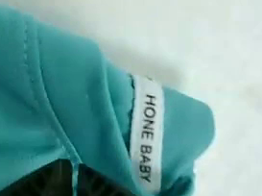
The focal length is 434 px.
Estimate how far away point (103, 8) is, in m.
0.15
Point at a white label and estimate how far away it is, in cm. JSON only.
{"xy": [145, 134], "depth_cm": 14.5}
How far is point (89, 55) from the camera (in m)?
0.14
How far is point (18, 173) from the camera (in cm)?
14.9
